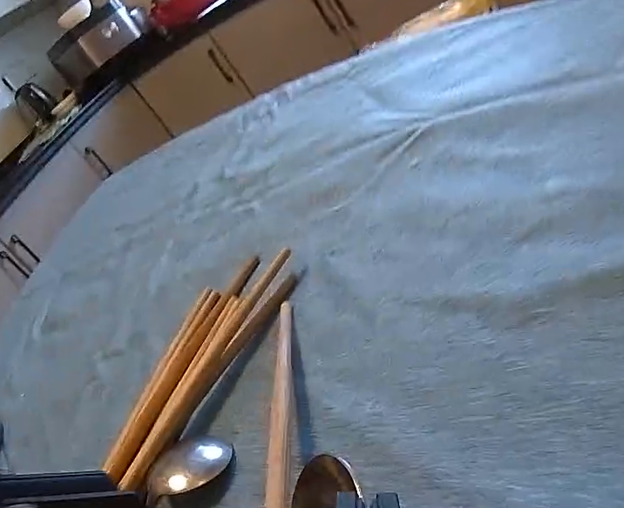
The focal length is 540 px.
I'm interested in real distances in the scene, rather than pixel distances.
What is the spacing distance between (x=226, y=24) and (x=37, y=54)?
107.1 centimetres

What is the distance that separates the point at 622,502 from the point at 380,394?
10.0 cm

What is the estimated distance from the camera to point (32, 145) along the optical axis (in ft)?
5.10

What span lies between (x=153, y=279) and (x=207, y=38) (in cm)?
135.5

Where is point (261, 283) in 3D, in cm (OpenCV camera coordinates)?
(-2.8, 1.6, 29.2)

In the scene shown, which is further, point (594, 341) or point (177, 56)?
point (177, 56)

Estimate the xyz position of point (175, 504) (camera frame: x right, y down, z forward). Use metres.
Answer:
(-0.061, 0.105, 0.208)

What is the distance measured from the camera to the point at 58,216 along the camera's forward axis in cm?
135.4

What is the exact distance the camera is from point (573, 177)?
0.23 m

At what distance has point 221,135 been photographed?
1.840 feet

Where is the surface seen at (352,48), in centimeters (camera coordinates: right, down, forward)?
(10.5, -59.7, 146.1)

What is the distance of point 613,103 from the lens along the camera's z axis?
0.857 ft

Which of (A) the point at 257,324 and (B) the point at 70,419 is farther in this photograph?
(B) the point at 70,419

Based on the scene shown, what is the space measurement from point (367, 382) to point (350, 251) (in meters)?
0.09

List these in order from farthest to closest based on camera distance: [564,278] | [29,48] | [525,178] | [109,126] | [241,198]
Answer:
[29,48] → [109,126] → [241,198] → [525,178] → [564,278]

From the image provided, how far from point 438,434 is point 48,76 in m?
2.36

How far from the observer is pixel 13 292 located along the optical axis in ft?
3.89

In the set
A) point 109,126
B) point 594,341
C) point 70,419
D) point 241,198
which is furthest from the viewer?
point 109,126

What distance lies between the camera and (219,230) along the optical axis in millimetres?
383

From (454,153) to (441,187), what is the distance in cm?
3.3

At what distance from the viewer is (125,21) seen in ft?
5.29

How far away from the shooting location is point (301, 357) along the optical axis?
235 mm

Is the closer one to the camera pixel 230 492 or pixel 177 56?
pixel 230 492
